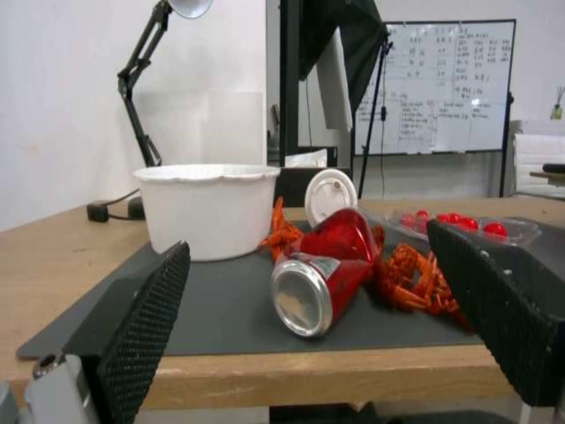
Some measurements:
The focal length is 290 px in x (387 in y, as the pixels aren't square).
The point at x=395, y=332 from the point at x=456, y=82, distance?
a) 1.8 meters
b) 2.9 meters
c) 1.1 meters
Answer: b
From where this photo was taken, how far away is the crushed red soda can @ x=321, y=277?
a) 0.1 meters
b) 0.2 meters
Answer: b
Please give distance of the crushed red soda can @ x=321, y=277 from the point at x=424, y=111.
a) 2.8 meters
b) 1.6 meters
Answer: a
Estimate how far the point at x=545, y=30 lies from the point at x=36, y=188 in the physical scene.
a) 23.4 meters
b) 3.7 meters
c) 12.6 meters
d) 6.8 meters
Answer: b
